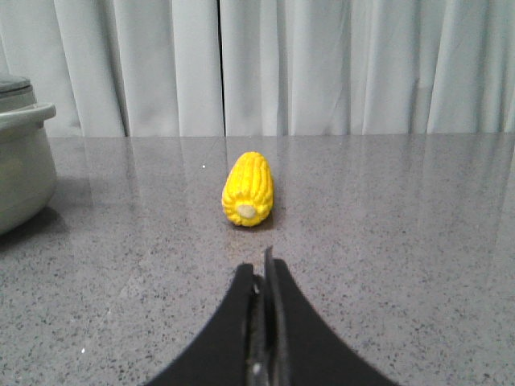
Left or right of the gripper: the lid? left
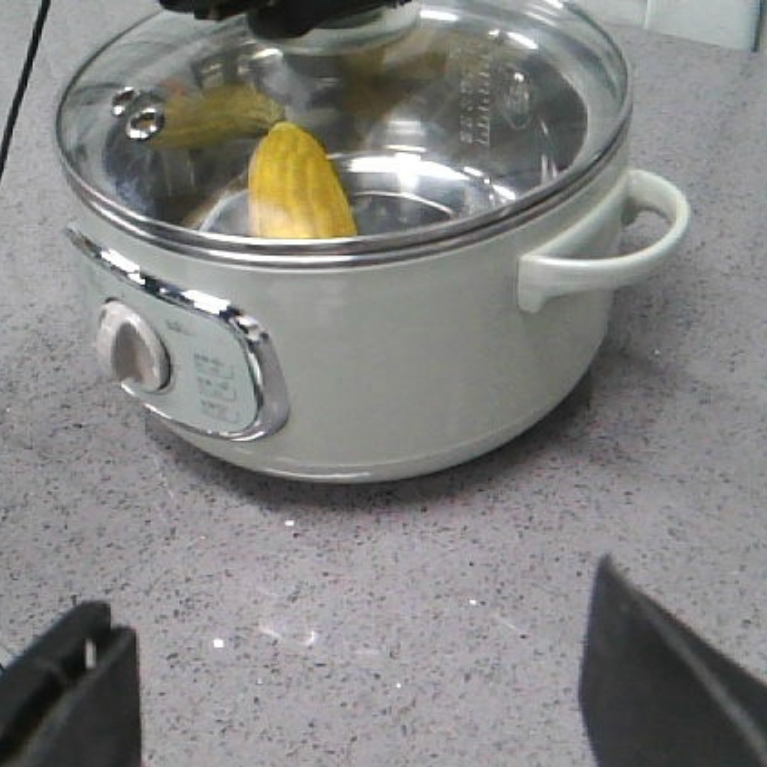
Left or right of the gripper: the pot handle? right
